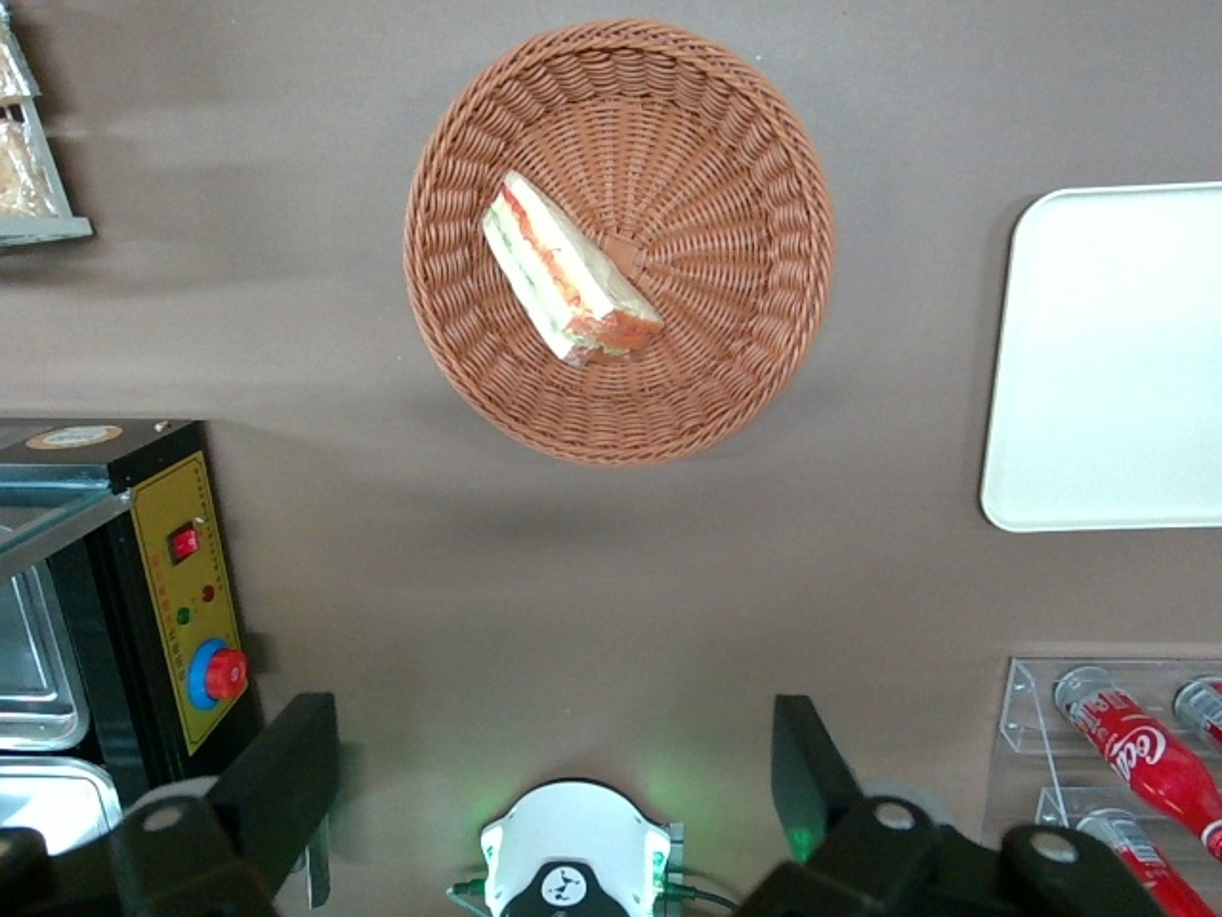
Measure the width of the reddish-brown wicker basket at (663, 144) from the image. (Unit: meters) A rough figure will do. 0.29
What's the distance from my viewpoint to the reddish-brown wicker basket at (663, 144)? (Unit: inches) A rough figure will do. 20
